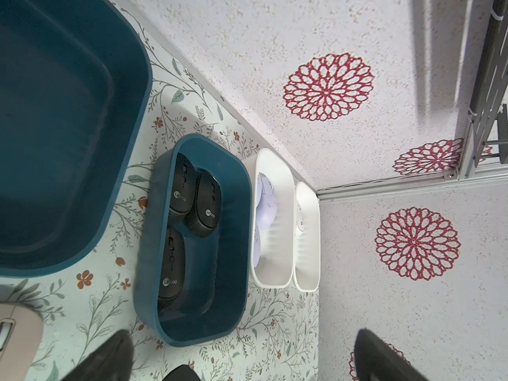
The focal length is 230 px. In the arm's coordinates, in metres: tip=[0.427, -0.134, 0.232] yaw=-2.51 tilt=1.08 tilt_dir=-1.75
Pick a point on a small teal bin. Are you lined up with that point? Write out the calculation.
Small teal bin: pixel (231, 225)
Where the gripper would land if lowered vertically: (59, 292)
Error right in the picture: about 0.226 m
Error up in the picture: about 0.080 m
Picture right, in the arm's axes = (cos(yaw), sin(yaw)) = (cos(-2.51), sin(-2.51)) = (-0.807, -0.590)
Picture up, in the arm's axes = (-sin(yaw), cos(yaw)) = (0.590, -0.807)
Move = error right * picture right + error up * picture up = 0.226 * (-0.807, -0.590) + 0.080 * (0.590, -0.807) = (-0.135, -0.198) m
Goal = tip + move = (0.427, -0.134) + (-0.135, -0.198) = (0.292, -0.332) m
Length of the move = sqrt((-0.135)^2 + (-0.198)^2) = 0.240 m
Lined up (within 0.02 m)? 0.240 >= 0.02, so no
